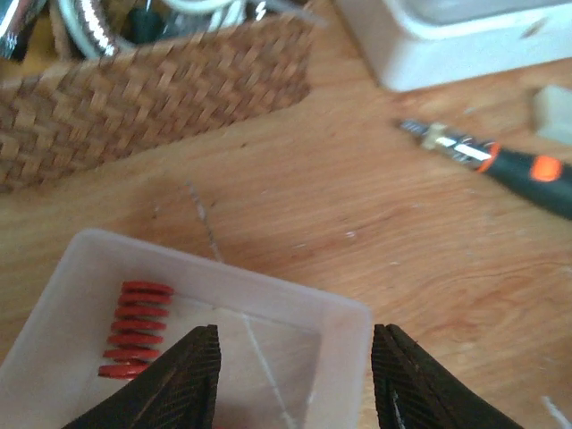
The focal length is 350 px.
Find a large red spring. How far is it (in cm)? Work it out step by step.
Position in the image: (134, 337)
Edge pixels: (124, 379), (151, 282)
Size in the image = sqrt((151 - 124)^2 + (379 - 282)^2) = 101 px
Real size: about 5.1 cm
Distance = focal length * real size / size in the image = 350 * 5.1 / 101 = 17.7 cm
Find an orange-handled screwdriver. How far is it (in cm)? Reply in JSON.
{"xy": [539, 178], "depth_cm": 25.6}
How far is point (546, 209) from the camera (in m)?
0.28
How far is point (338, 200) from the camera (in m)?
0.27
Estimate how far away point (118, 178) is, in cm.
25.3
